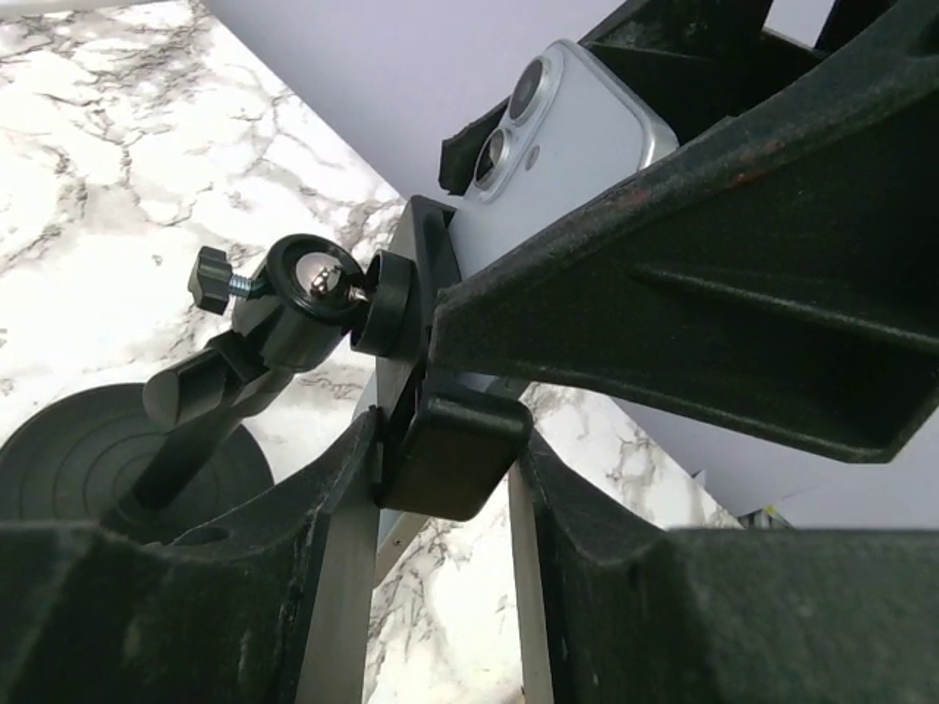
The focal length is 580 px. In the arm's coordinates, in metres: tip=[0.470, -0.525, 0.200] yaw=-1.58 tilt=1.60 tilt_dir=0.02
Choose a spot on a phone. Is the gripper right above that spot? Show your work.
Phone: pixel (575, 132)
Going straight down, the gripper lands at: (221, 609)
Error right in the picture ≈ -0.021 m (measured parallel to the ground, though from here the point appears right of the landing spot)
Error up in the picture ≈ 0.023 m
Picture right, in the arm's axes = (cos(yaw), sin(yaw)) = (cos(-1.58), sin(-1.58)) = (-0.009, -1.000)
Picture up, in the arm's axes = (-sin(yaw), cos(yaw)) = (1.000, -0.009)
Move = error right * picture right + error up * picture up = -0.021 * (-0.009, -1.000) + 0.023 * (1.000, -0.009) = (0.023, 0.021) m
Goal = tip + move = (0.470, -0.525) + (0.023, 0.021) = (0.493, -0.504) m
Distance to move = sqrt(0.023^2 + 0.021^2) = 0.031 m
Lined up (within 0.02 m)? 0.031 >= 0.02, so no
